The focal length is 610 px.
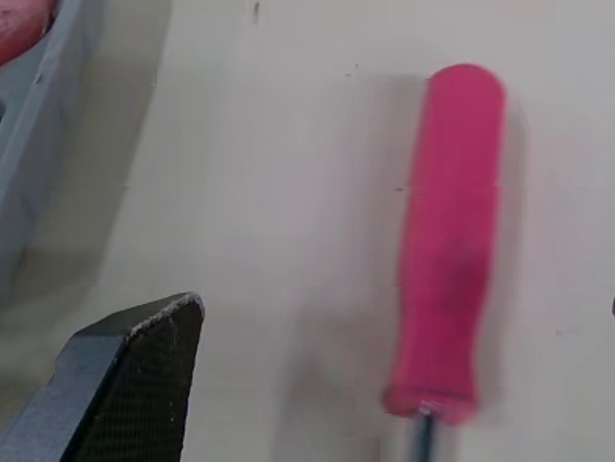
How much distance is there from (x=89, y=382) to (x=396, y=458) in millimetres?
74

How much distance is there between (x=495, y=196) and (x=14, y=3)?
127mm

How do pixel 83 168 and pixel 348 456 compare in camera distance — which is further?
pixel 83 168

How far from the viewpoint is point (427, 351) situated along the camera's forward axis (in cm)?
12.7

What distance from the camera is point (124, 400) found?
0.228 ft

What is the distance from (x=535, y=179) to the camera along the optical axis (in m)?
0.156

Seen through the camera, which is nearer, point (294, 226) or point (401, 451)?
point (401, 451)

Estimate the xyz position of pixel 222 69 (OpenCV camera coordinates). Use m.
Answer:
(-0.023, -0.044, 0.174)

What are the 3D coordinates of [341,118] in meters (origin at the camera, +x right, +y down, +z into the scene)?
(0.009, -0.030, 0.167)

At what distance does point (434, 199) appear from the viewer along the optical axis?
143 mm

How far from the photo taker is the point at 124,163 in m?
0.156

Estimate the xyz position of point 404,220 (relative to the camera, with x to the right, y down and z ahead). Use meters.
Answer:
(0.024, -0.003, 0.149)

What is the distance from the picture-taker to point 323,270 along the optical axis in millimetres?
143

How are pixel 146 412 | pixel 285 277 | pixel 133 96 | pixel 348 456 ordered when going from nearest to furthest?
1. pixel 146 412
2. pixel 348 456
3. pixel 285 277
4. pixel 133 96

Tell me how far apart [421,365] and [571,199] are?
0.063 metres

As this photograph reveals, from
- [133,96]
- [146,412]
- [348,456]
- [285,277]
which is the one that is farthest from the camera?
[133,96]

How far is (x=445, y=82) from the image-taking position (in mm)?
161

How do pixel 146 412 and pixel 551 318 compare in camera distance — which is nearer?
pixel 146 412

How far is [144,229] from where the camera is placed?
5.77 inches

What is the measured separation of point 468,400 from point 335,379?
0.092 feet

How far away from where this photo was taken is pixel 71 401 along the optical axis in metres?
0.065

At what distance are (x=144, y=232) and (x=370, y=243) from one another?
0.053 m

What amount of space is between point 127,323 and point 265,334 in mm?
58
